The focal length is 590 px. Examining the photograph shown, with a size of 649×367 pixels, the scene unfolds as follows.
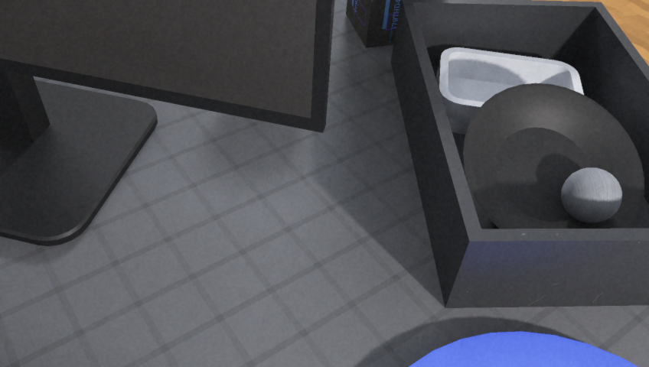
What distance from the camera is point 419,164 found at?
49.3 cm

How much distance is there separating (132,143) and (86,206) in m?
0.07

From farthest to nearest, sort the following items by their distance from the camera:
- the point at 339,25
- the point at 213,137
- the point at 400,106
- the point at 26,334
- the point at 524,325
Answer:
the point at 339,25 → the point at 400,106 → the point at 213,137 → the point at 524,325 → the point at 26,334

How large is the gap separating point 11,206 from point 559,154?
1.425 feet

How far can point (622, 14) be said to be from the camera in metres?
2.28

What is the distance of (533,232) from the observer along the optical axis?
14.61 inches

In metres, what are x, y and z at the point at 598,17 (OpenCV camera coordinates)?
(0.264, -0.160, 0.572)

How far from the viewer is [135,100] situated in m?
0.54

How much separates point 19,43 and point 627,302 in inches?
18.24

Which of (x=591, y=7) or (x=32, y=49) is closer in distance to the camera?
(x=32, y=49)

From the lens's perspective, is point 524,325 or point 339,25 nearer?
point 524,325

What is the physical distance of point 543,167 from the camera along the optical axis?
48.5cm

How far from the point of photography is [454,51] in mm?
581

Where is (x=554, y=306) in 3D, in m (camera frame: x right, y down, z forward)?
(0.164, 0.088, 0.422)

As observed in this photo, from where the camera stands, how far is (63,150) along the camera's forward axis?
1.616 ft

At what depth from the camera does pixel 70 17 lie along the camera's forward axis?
15.07 inches

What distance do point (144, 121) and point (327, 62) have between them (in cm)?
22.8
